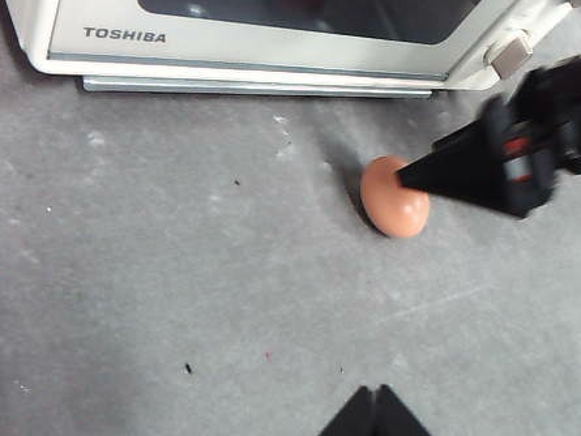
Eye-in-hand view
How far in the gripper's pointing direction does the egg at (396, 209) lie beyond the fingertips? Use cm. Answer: 27.6 centimeters.
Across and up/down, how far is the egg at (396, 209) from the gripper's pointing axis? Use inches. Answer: 0.5 inches right / 1.4 inches down.
